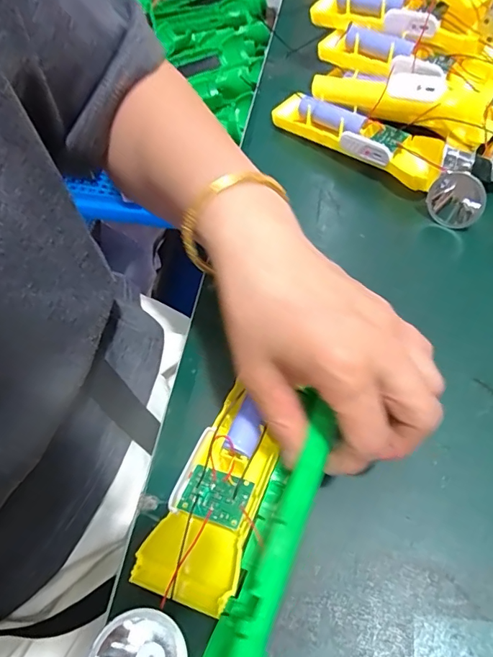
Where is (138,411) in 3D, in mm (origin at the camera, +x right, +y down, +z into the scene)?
(-81, 66, 351)

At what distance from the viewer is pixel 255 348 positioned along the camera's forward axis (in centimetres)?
20.2

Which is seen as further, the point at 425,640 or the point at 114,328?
the point at 114,328

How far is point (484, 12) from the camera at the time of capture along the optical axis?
0.369 metres

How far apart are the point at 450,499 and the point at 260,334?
16.0 centimetres

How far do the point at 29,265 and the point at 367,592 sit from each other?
0.824 ft

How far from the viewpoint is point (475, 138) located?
35.0 cm

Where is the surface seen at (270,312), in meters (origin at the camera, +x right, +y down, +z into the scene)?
(0.011, -0.006, 0.194)

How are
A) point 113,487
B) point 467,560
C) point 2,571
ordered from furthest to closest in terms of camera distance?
point 113,487
point 2,571
point 467,560

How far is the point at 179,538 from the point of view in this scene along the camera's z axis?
242 millimetres

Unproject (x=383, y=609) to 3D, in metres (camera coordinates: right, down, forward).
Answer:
(0.074, 0.151, 0.220)

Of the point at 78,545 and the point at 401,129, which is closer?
the point at 78,545

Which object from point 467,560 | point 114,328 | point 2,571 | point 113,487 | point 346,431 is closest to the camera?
point 346,431

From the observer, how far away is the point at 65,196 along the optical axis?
0.275 meters

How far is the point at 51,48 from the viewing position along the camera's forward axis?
243 mm

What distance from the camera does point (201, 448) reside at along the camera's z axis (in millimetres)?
257

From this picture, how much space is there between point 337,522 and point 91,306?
0.206 m

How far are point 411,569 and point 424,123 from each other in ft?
1.133

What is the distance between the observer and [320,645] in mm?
215

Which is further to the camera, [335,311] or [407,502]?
[407,502]

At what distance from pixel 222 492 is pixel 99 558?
141mm

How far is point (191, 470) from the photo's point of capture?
24.8 centimetres

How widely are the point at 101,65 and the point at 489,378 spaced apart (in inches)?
12.01
